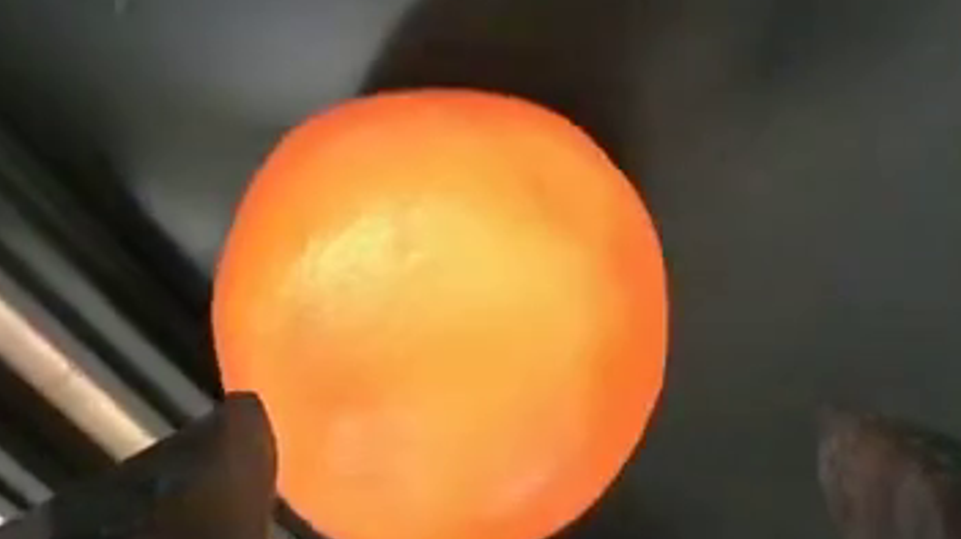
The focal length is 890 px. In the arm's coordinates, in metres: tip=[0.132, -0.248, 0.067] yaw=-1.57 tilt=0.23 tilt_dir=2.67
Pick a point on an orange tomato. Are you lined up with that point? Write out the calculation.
Orange tomato: pixel (444, 326)
Going straight down, the gripper lands at: (557, 373)
Gap right in the picture ~ -0.016 m
Gap up in the picture ~ 0.007 m
Picture right, in the arm's axes = (cos(yaw), sin(yaw)) = (cos(-1.57), sin(-1.57)) = (0.001, -1.000)
Picture up, in the arm's axes = (-sin(yaw), cos(yaw)) = (1.000, 0.001)
Move = gap right * picture right + gap up * picture up = -0.016 * (0.001, -1.000) + 0.007 * (1.000, 0.001) = (0.007, 0.016) m
Goal = tip + move = (0.132, -0.248) + (0.007, 0.016) = (0.139, -0.232) m
Length of the move = sqrt(0.007**2 + 0.016**2) = 0.017 m
Lined up (within 0.02 m)? 0.017 < 0.02, so yes
